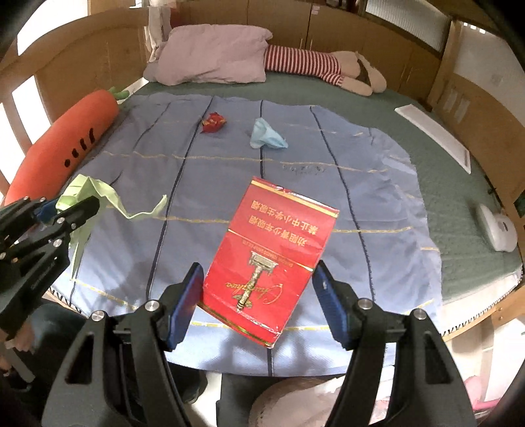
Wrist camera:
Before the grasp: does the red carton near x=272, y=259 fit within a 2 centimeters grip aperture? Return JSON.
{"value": false}
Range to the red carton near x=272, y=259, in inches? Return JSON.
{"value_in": 4.2}
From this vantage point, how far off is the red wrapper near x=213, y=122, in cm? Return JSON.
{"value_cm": 44.7}
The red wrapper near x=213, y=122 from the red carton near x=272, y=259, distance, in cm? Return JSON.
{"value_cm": 43.6}
